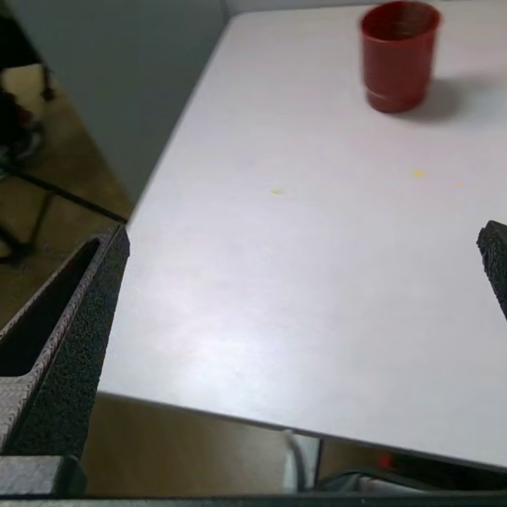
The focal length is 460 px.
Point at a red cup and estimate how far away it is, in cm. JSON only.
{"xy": [398, 25], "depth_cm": 49.7}
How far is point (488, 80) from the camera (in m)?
0.515
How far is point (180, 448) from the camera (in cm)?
108.4
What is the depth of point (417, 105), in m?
0.511
